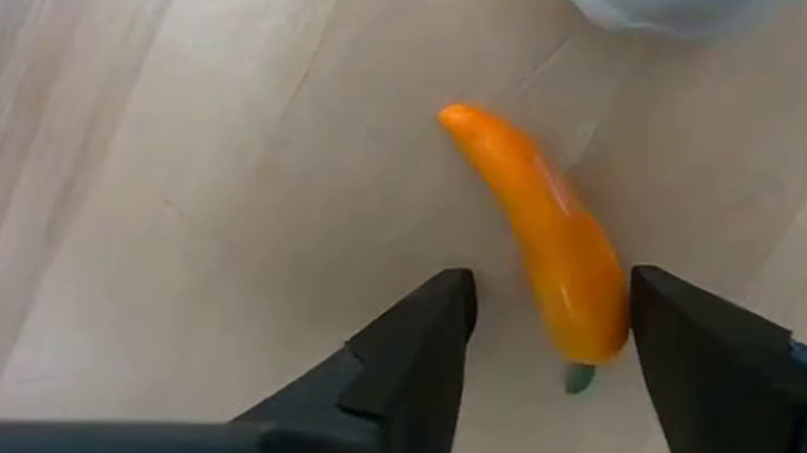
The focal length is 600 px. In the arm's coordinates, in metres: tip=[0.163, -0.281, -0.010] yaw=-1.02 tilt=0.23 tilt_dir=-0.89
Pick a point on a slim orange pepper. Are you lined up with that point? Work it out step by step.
Slim orange pepper: at (536, 233)
Where the gripper would land: (541, 298)
Error right in the picture ≈ -0.003 m
Error up in the picture ≈ 0.016 m
Picture right, in the arm's axes = (cos(yaw), sin(yaw)) = (cos(-1.02), sin(-1.02)) = (0.523, -0.852)
Picture up, in the arm's axes = (-sin(yaw), cos(yaw)) = (0.852, 0.523)
Move = error right × picture right + error up × picture up = -0.003 × (0.523, -0.852) + 0.016 × (0.852, 0.523) = (0.012, 0.011) m
New position = tip + move = (0.163, -0.281) + (0.012, 0.011) = (0.175, -0.270) m
Distance to move = √(0.012² + 0.011²) = 0.016 m
Lined up (within 0.02 m)? 0.016 < 0.02, so yes
